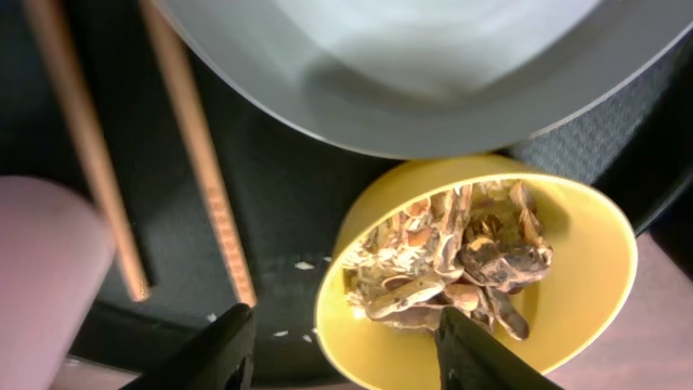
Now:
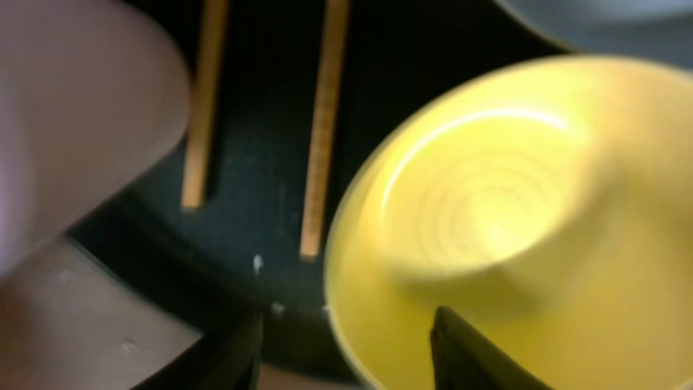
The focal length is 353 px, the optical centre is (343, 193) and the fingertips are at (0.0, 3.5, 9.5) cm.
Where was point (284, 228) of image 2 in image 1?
[221, 288]
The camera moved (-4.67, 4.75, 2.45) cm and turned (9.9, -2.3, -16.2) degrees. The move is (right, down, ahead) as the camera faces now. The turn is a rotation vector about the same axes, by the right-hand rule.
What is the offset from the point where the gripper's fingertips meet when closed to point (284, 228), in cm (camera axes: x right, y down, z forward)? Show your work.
Same point in image 1: (221, 288)
Lens distortion: small
With the camera's turn undone = (221, 288) rotated by (-9.9, 2.3, 16.2) degrees = (199, 316)
Parallax in y = 316 - 228 = 88 px
Pixels from centre = 316 - 193 = 123 px
Depth = (focal length * move down - pixels from centre * move ahead) / parallax = (353 * 4.75 - 123 * 2.45) / 88 = (1676.75 - 301.35) / 88 = 1375.4 / 88 = 15.6 cm
Right of the camera = (x - centre x) * depth / focal length = (284 - 343) * 15.6 / 353 = -2.6 cm
Down from the camera = (y - centre y) * depth / focal length = (228 - 193) * 15.6 / 353 = 1.5 cm
From the fingertips = (right, down, depth) - fingertips = (-2.6, 1.5, 15.6) - (0.0, 3.5, 9.5) = (-2.6, -2.0, 6.1) cm
Would closing now pinch that exact spot? no
